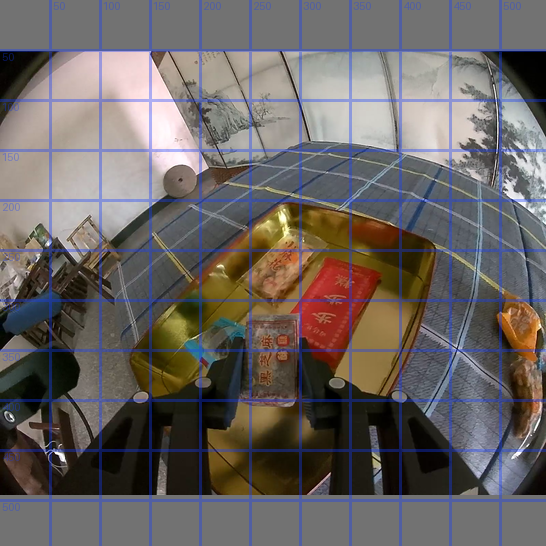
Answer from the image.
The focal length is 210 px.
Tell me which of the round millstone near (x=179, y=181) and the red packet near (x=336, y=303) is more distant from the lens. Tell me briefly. The round millstone, I'd say.
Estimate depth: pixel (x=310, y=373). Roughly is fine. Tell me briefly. I'd estimate 85 mm.
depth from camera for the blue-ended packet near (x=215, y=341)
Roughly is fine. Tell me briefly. Approximately 164 mm.
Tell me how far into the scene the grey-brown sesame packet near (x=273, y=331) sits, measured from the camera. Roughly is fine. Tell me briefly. It's 111 mm away.
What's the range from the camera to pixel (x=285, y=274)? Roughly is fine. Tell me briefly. About 201 mm from the camera.
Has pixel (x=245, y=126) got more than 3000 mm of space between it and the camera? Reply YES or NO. NO
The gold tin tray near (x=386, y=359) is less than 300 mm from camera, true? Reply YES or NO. YES
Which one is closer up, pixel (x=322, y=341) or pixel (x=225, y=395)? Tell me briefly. That's pixel (x=225, y=395).
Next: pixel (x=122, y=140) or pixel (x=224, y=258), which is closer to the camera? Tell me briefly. Pixel (x=224, y=258) is closer.
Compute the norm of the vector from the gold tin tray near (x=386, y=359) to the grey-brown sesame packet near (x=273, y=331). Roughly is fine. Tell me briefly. Around 99 mm.
